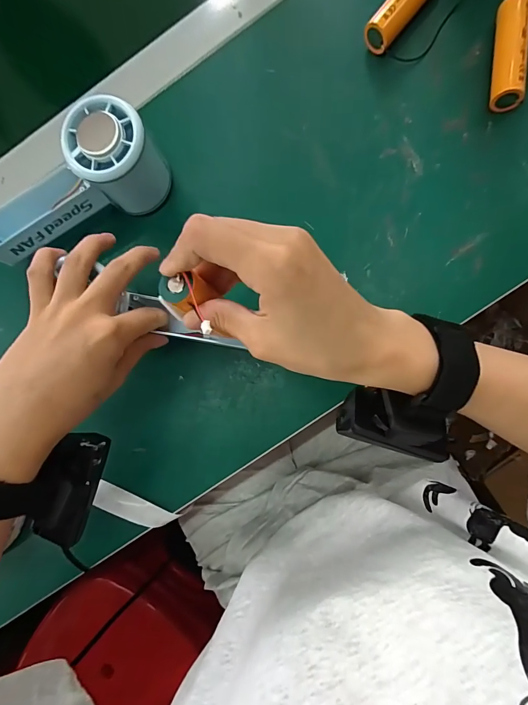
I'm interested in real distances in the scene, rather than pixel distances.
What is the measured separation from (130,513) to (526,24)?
0.463 meters

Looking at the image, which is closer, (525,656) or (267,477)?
(525,656)

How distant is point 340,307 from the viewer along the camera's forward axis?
165 mm

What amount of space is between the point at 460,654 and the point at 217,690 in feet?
0.511

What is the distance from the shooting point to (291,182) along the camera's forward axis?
296 millimetres

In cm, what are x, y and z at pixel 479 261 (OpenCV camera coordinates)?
(16.5, -6.8, 26.5)

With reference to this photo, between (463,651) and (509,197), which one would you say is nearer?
(463,651)

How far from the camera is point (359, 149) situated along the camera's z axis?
286 millimetres

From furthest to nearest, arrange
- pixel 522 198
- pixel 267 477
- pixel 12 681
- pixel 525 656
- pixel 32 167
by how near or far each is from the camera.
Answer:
pixel 267 477 → pixel 32 167 → pixel 522 198 → pixel 12 681 → pixel 525 656

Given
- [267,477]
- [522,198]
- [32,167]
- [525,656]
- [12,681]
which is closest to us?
[525,656]

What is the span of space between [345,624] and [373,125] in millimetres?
351

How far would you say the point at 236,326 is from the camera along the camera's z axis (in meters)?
0.185

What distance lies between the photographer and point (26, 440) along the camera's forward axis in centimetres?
19.6

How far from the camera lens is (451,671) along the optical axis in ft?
0.480

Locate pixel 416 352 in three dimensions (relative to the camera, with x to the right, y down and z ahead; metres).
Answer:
(0.080, 0.001, 0.180)

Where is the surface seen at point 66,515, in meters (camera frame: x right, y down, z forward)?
(-0.125, 0.104, 0.220)

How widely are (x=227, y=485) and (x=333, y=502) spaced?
0.165 metres

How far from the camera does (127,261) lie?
0.234 metres

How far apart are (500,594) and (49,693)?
306 millimetres

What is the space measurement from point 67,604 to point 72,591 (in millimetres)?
17

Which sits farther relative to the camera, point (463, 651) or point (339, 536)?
point (339, 536)

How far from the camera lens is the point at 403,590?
18.1cm

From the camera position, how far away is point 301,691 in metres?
0.164
